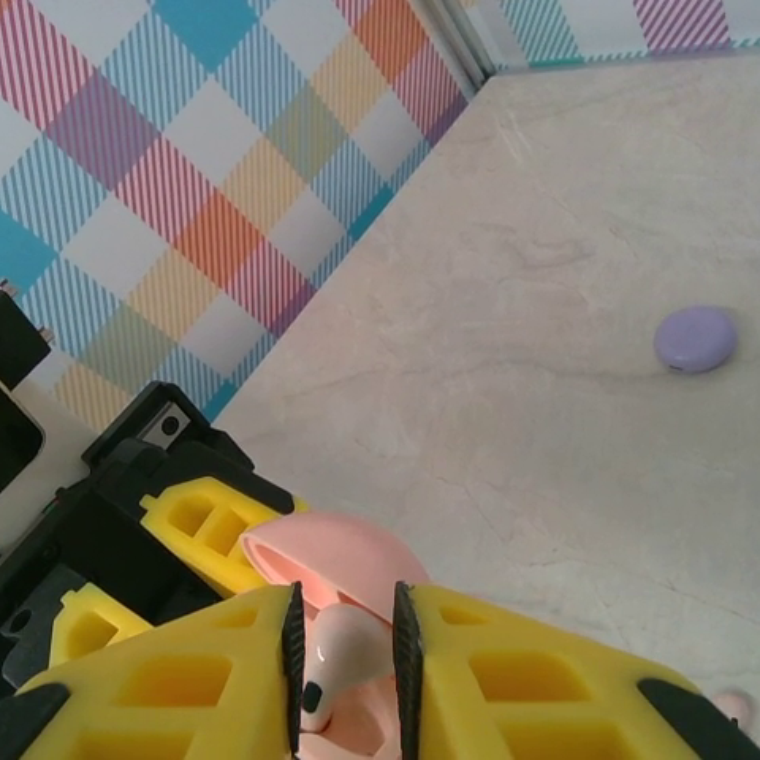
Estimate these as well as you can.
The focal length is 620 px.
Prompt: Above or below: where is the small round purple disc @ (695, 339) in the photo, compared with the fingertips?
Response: above

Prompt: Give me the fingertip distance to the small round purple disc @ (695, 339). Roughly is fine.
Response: approximately 410 millimeters

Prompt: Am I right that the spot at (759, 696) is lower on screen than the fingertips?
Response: yes

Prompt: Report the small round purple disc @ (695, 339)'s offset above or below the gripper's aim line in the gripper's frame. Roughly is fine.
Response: 86 millimeters down

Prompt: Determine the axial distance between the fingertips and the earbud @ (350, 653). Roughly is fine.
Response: approximately 8 millimeters

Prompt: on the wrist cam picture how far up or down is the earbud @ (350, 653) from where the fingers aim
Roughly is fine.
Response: 18 millimeters down

